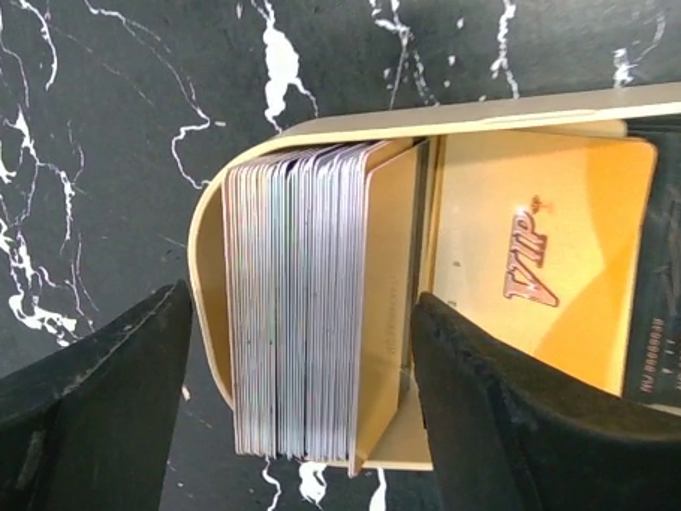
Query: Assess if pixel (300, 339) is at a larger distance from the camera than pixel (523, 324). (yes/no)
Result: no
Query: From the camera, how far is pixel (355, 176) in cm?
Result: 13.4
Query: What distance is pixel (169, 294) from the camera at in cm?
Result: 14.2
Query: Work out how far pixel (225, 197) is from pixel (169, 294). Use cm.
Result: 2.7
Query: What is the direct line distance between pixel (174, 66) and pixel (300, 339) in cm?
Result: 10.3
